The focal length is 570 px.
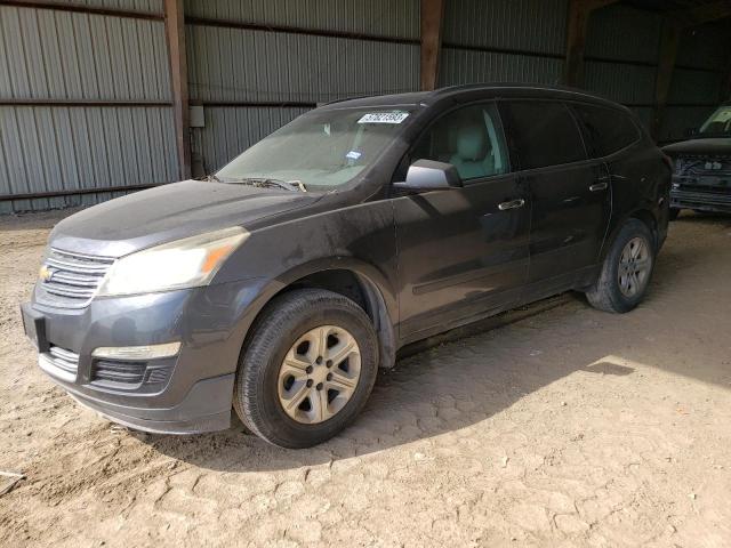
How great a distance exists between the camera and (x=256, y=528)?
233 centimetres

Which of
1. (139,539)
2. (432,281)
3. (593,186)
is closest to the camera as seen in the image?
(139,539)

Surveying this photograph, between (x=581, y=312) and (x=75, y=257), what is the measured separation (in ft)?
12.6

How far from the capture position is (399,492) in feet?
8.31

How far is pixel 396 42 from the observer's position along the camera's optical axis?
13.0 meters

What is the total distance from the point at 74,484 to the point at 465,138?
111 inches

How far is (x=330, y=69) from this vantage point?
12.2 metres

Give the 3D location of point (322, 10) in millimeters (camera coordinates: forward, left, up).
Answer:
(11734, 876, 5384)

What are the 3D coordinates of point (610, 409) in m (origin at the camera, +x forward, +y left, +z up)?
(3.22, -1.38, -0.76)

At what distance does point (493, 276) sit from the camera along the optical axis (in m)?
3.62

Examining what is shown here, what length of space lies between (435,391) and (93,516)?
1927mm

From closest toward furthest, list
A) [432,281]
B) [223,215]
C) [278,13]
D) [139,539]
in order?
[139,539]
[223,215]
[432,281]
[278,13]

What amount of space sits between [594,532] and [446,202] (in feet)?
5.99

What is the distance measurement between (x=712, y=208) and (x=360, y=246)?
276 inches

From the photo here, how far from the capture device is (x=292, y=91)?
1177 cm

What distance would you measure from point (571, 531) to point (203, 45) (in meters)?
10.3

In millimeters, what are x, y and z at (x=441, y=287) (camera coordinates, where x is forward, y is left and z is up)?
(3330, -441, -76)

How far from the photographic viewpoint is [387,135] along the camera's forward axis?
3.31 meters

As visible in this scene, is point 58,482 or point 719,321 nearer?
point 58,482

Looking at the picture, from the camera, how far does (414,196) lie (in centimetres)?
319

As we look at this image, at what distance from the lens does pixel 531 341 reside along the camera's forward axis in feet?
13.8

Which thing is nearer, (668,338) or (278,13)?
(668,338)

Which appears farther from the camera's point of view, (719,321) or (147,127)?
(147,127)
